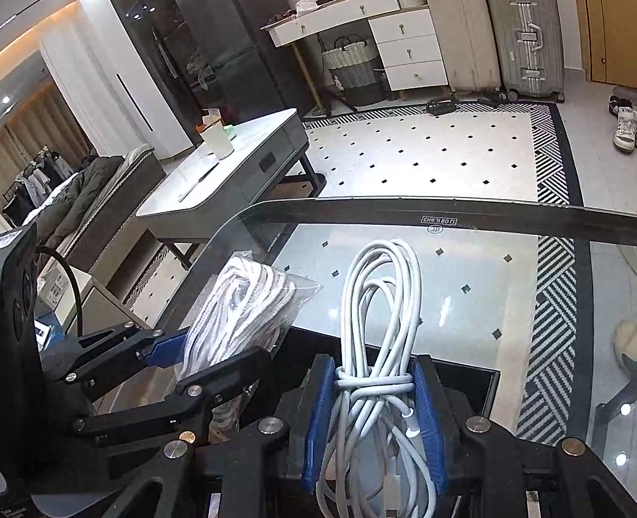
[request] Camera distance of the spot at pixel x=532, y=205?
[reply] 29 cm
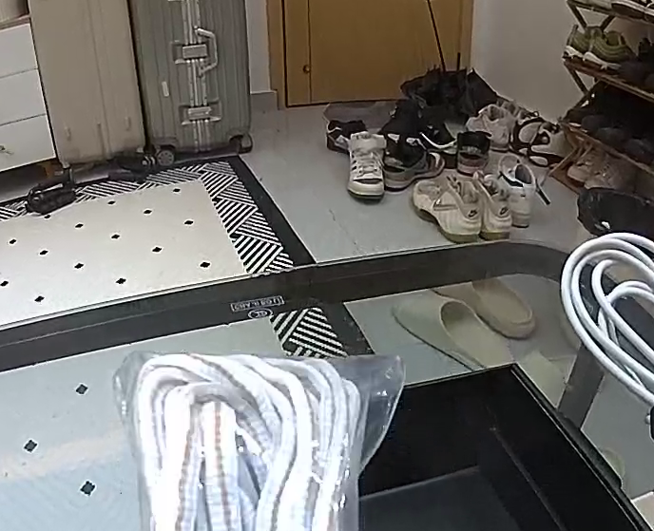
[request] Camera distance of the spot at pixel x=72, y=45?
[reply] 158 cm
